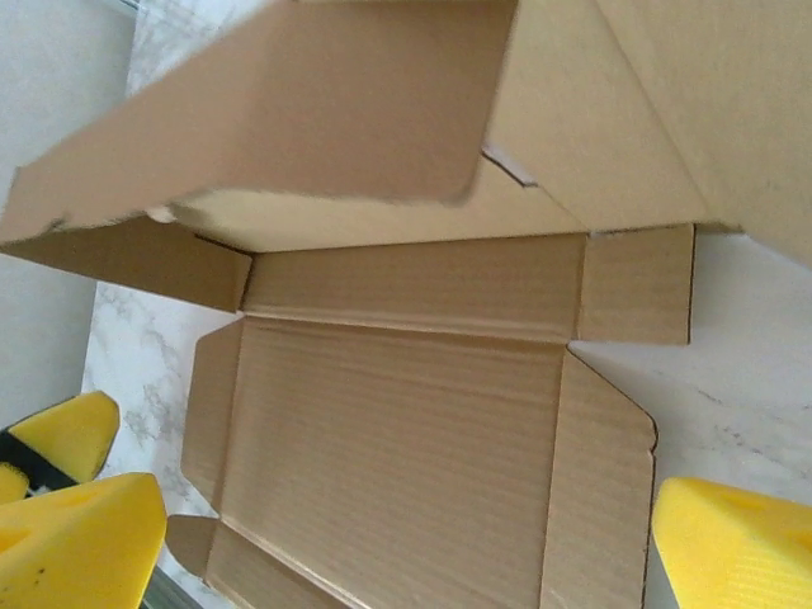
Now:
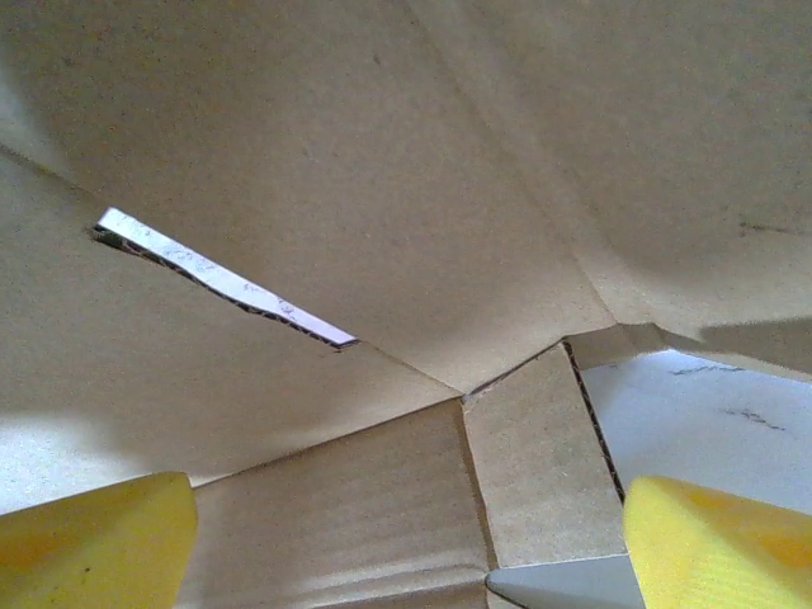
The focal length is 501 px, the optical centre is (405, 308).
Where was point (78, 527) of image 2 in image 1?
on the gripper
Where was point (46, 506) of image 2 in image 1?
on the gripper
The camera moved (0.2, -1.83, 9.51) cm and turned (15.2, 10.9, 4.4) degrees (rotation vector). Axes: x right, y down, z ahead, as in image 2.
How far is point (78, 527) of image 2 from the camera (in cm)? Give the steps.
Match in image 1: it moves with the camera, so can't triangulate
Estimated depth ≈ 7.0 cm
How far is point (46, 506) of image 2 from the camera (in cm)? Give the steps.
Match in image 1: it moves with the camera, so can't triangulate
Estimated depth ≈ 7.6 cm
